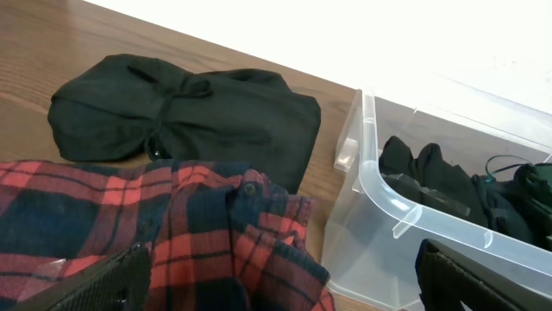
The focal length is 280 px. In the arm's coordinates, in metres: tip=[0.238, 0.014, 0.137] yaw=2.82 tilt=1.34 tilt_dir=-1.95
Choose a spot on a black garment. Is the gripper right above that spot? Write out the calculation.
Black garment: pixel (139, 106)
Spot straight below the gripper: below the picture
Error right in the picture: about -0.127 m
Error up in the picture: about 0.210 m
Picture right, in the arm's axes = (cos(yaw), sin(yaw)) = (cos(2.82), sin(2.82)) = (-0.949, 0.316)
Picture up, in the arm's axes = (-sin(yaw), cos(yaw)) = (-0.316, -0.949)
Move = error right * picture right + error up * picture up = -0.127 * (-0.949, 0.316) + 0.210 * (-0.316, -0.949) = (0.054, -0.239) m
Target = tip + move = (0.238, 0.014) + (0.054, -0.239) = (0.292, -0.225) m
Distance to move = sqrt(0.054^2 + (-0.239)^2) = 0.245 m
Lined up (within 0.02 m)? 0.245 >= 0.02, so no
